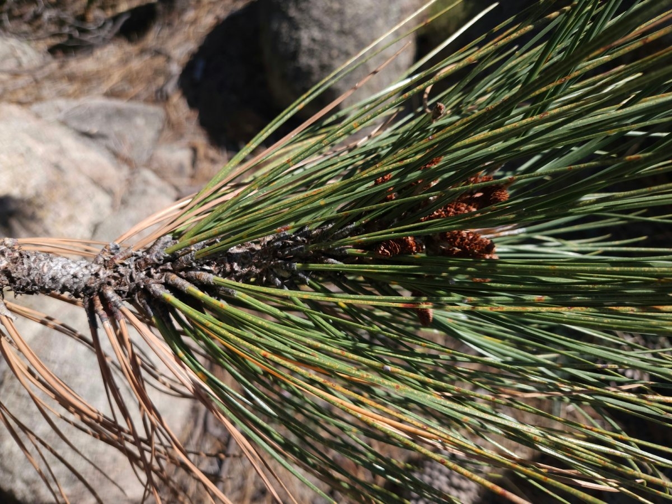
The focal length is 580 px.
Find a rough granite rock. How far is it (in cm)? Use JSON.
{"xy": [111, 124], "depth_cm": 112.7}
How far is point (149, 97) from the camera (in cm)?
121.5
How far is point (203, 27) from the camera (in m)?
1.325
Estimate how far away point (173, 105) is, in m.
1.217
